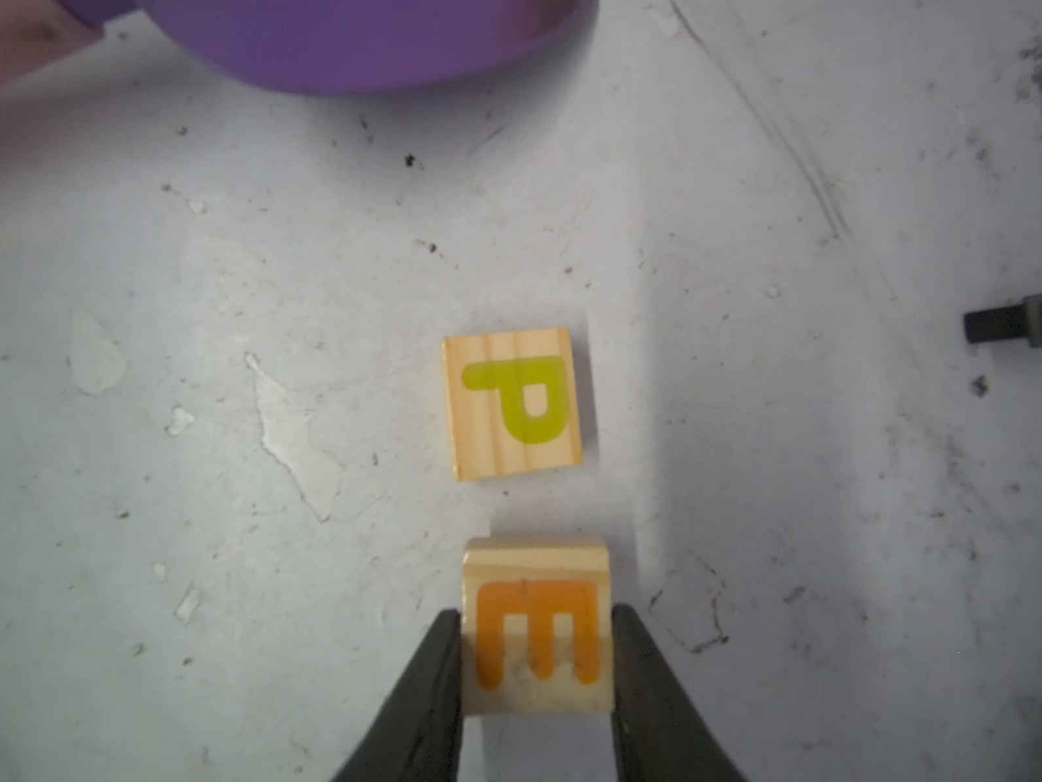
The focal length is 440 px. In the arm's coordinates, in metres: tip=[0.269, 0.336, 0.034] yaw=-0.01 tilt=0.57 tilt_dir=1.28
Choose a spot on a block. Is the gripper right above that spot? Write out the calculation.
Block: pixel (535, 625)
Going straight down, the gripper lands at: (533, 634)
Error right in the picture ≈ -0.001 m
Error up in the picture ≈ 0.005 m
Picture right, in the arm's axes = (cos(yaw), sin(yaw)) = (cos(-0.01), sin(-0.01)) = (1.000, -0.010)
Picture up, in the arm's axes = (-sin(yaw), cos(yaw)) = (0.010, 1.000)
Move = error right * picture right + error up * picture up = -0.001 * (1.000, -0.010) + 0.005 * (0.010, 1.000) = (-0.001, 0.005) m
Target = tip + move = (0.269, 0.336) + (-0.001, 0.005) = (0.268, 0.341) m
Distance to move = sqrt((-0.001)^2 + 0.005^2) = 0.005 m
Lined up (within 0.02 m)? 0.005 < 0.02, so yes
